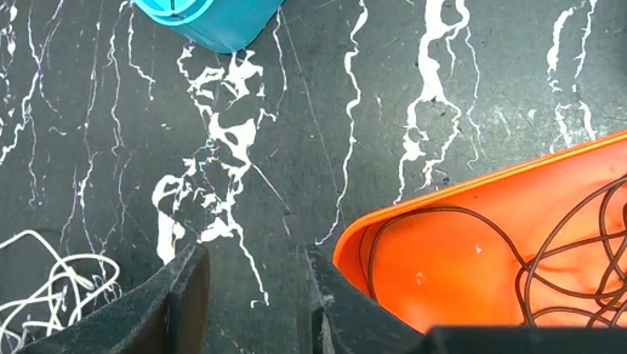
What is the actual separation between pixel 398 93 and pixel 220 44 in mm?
91

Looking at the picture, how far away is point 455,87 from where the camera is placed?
0.25 m

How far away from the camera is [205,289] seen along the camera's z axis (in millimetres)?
150

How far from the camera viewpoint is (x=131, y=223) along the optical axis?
295 mm

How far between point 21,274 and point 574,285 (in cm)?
30.9

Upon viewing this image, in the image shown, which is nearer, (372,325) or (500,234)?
(372,325)

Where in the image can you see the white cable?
[34,291]

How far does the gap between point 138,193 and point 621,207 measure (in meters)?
0.24

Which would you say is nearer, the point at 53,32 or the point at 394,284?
the point at 394,284

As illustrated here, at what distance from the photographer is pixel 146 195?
11.53 inches

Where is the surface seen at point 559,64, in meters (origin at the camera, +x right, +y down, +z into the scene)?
(0.105, -0.048, 0.235)

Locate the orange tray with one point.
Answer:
(489,188)

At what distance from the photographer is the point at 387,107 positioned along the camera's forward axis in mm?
255

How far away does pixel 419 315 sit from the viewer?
0.25m

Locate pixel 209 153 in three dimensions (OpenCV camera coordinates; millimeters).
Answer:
(-57, -13, 282)

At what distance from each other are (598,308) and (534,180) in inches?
2.32

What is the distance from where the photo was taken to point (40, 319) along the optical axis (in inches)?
12.30

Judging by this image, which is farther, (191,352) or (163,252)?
(163,252)

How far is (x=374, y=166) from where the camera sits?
0.26 metres
